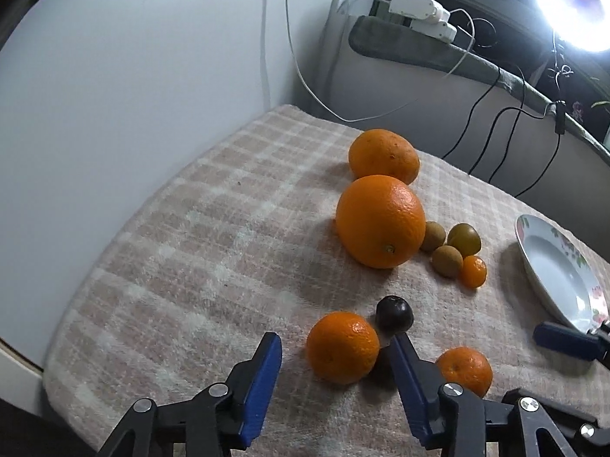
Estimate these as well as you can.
is the white flowered plate at (564,283) left or right of the large orange at (381,219) in this picture?
=> right
Can you tell whether the white flowered plate at (564,283) is farther from the camera or closer to it than the large orange at (381,219)?
=> farther
Fingers open to 20 centimeters. Is the large orange at (381,219) too wide for them? True or false?
=> false
